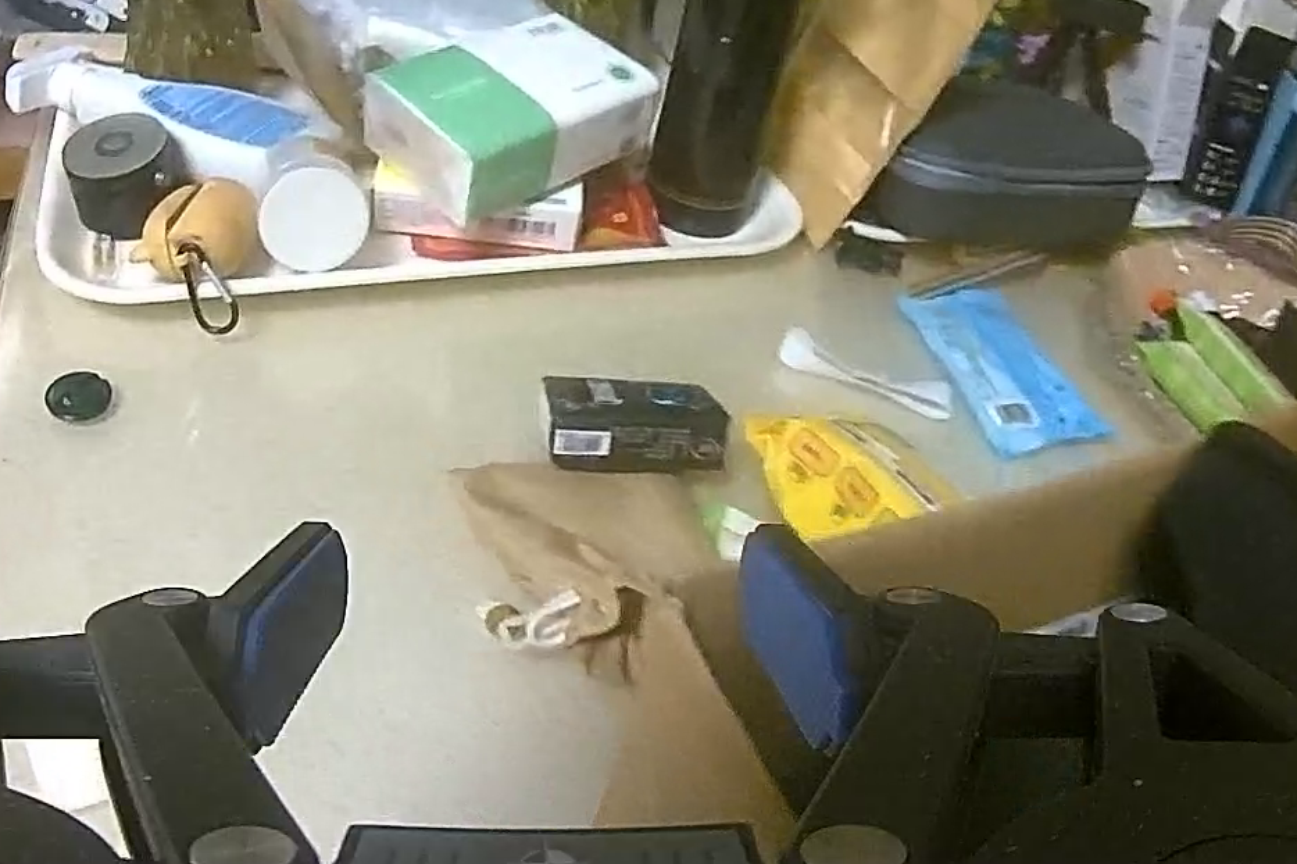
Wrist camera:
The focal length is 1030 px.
Would the cardboard box near x=1082, y=534 mostly fit inside a crop of the image's left half? no
Which way should I slide the crop box to centre the cardboard box near x=1082, y=534, right or left? right
